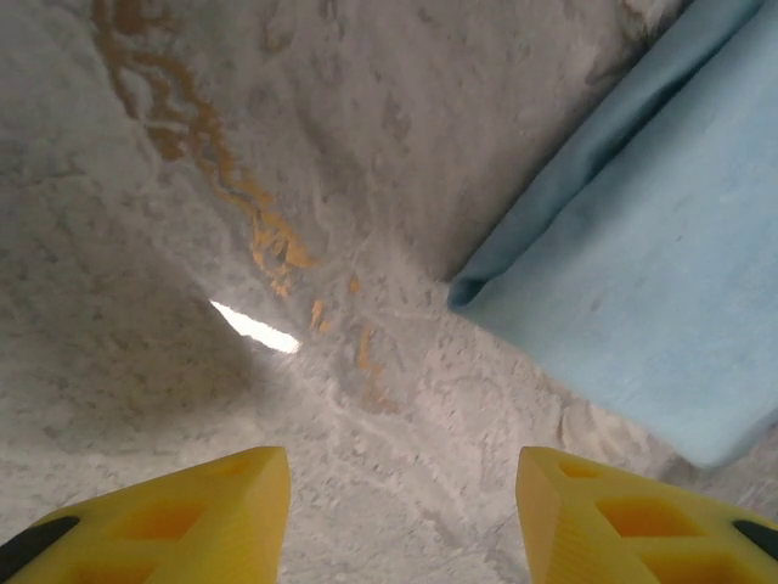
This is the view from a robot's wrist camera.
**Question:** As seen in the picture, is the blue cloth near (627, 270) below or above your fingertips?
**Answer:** above

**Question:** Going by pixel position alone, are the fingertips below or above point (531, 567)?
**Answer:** above

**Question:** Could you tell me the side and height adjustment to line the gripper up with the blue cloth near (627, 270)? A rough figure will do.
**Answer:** 51 mm right, 30 mm up

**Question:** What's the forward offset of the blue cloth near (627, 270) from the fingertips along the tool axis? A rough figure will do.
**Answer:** 31 mm

